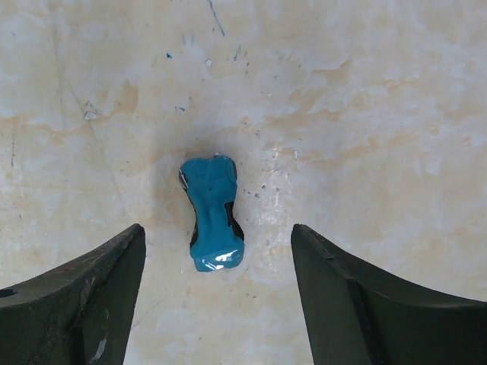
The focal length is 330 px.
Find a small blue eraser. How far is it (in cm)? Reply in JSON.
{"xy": [211, 201], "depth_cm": 20.8}
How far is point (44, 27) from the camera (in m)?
0.20
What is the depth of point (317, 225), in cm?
24.0
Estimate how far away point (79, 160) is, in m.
0.22
